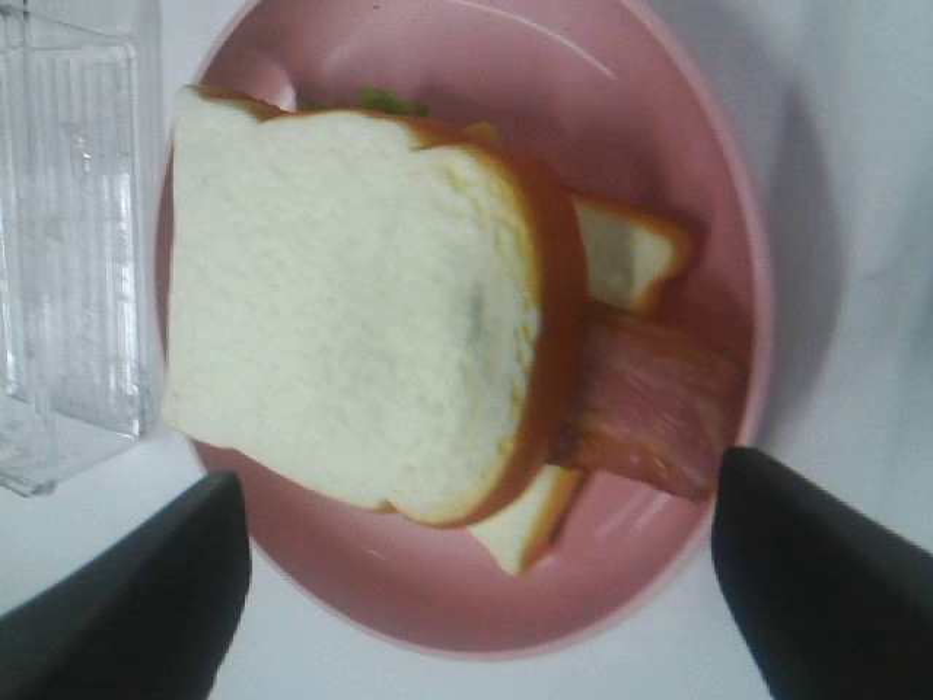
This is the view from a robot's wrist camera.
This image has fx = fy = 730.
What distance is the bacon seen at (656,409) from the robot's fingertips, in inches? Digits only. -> 2.8
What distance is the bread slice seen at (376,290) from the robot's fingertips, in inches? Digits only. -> 2.8
